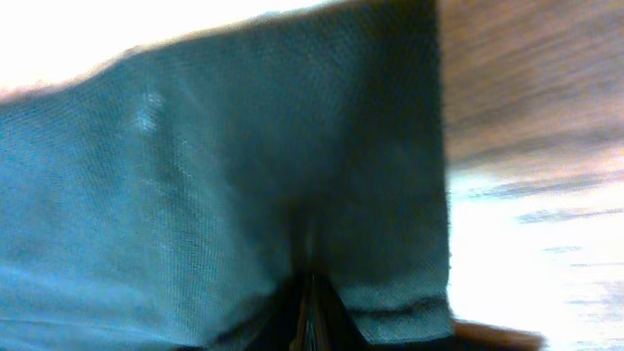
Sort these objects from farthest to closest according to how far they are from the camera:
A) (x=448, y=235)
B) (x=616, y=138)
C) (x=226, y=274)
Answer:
(x=226, y=274)
(x=448, y=235)
(x=616, y=138)

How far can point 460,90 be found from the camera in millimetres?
59

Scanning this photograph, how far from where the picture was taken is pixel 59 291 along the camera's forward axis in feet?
0.396

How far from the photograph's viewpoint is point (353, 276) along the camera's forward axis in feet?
0.296

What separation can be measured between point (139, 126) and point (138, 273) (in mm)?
55

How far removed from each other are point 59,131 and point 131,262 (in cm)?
4.6

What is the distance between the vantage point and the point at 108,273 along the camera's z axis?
0.110m

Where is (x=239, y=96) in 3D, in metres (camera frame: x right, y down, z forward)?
(-0.016, -0.018, 0.071)

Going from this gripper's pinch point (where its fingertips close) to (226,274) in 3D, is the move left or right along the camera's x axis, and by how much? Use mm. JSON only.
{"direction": "left", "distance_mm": 26}

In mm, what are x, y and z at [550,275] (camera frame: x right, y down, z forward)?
(58, 24, 75)

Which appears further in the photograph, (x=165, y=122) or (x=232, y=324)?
(x=232, y=324)

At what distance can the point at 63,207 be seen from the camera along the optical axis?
98 millimetres

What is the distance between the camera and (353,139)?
0.071m

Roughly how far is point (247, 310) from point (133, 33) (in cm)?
8.7

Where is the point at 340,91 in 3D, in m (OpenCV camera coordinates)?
(0.007, -0.017, 0.066)

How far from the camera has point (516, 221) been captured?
0.070 metres

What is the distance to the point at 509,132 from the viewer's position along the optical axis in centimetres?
6.0

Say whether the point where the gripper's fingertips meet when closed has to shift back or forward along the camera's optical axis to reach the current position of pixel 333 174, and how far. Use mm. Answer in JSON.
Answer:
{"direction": "back", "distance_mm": 18}

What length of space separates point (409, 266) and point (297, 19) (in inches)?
2.61

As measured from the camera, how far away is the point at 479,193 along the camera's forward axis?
6.9cm

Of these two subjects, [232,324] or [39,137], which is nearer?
[39,137]

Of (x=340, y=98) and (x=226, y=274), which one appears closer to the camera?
(x=340, y=98)

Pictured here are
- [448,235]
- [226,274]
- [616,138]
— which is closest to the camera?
[616,138]

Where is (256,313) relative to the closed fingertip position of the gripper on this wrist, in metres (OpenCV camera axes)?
(-0.017, 0.012, 0.012)

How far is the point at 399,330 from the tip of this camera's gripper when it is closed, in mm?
32

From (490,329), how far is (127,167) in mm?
112

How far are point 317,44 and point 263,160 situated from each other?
0.099ft
